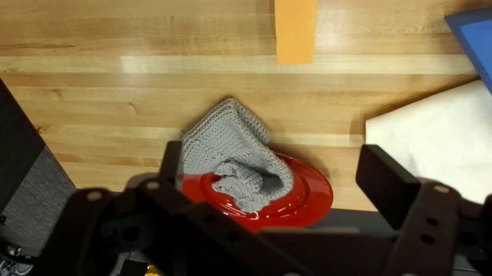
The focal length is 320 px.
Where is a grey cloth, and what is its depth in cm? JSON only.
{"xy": [217, 144], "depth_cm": 43.1}
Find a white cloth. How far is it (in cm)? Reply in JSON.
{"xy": [435, 136], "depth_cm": 37.9}
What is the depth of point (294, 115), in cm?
43.4
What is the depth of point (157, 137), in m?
0.494
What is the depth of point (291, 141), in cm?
47.0
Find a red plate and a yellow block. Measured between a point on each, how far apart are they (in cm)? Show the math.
Red plate: pixel (313, 197), depth ≈ 53.9 cm
Yellow block: pixel (295, 22), depth ≈ 29.6 cm
Difference across the image ≈ 24.0 cm
Depth difference = 53.9 − 29.6 = 24.3 cm
Distance = √(difference across the image² + depth difference²) = √(24.0² + 24.3²) = 34.2 cm
